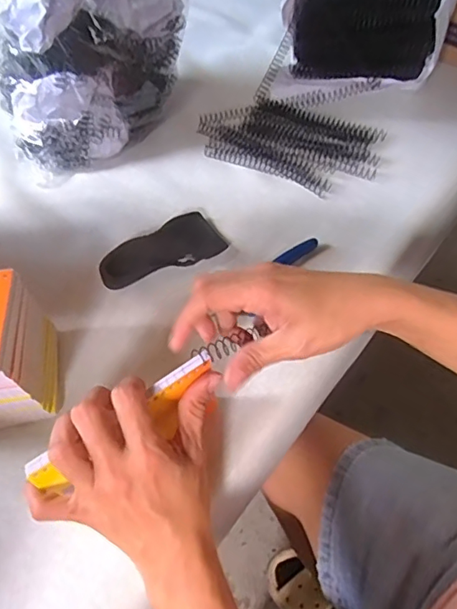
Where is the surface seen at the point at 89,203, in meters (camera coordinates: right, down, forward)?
(-0.153, -0.113, 0.529)

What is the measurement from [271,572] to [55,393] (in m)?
0.66

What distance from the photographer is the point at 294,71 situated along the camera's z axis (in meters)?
0.60

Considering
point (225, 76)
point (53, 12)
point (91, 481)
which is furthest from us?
point (225, 76)

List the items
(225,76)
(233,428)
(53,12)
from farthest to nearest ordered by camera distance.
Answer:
(225,76), (53,12), (233,428)

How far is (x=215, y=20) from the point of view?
0.75 meters

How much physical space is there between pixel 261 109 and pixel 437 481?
17.84 inches

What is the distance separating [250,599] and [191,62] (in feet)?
3.24

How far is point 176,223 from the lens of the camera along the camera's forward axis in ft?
1.60

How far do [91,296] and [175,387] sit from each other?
0.17 m

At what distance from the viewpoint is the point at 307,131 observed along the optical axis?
1.869 feet

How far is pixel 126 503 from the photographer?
0.975 ft

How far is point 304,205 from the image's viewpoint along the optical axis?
0.52m

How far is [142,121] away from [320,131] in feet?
0.67

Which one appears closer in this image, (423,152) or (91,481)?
(91,481)

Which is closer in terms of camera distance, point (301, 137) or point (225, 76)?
point (301, 137)

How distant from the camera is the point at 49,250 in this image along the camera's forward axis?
48.9 cm

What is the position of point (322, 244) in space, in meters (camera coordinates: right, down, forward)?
(0.090, -0.061, 0.486)

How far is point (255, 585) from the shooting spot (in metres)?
1.04

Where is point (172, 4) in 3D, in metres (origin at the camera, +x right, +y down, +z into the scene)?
(-0.059, -0.311, 0.489)

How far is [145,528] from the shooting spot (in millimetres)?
306

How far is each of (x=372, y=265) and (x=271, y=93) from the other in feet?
0.85

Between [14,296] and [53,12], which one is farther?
[53,12]
